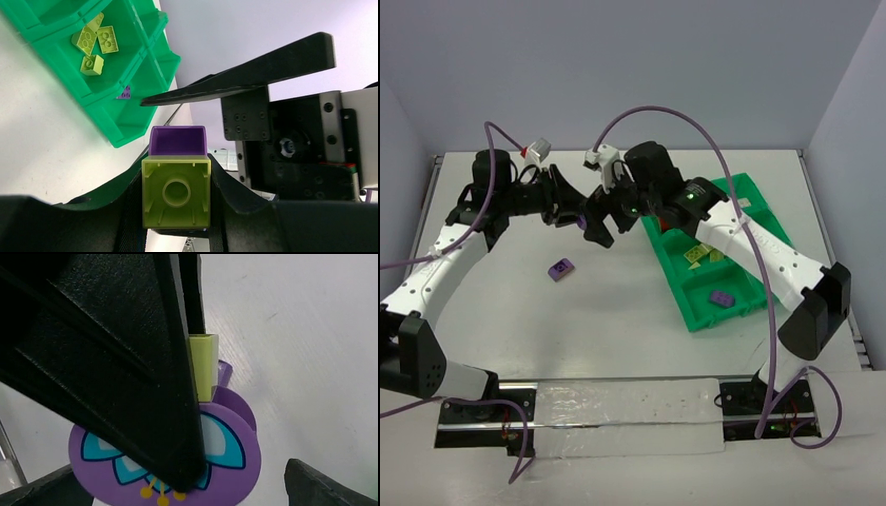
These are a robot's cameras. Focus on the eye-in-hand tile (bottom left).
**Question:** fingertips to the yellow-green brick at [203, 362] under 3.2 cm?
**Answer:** no

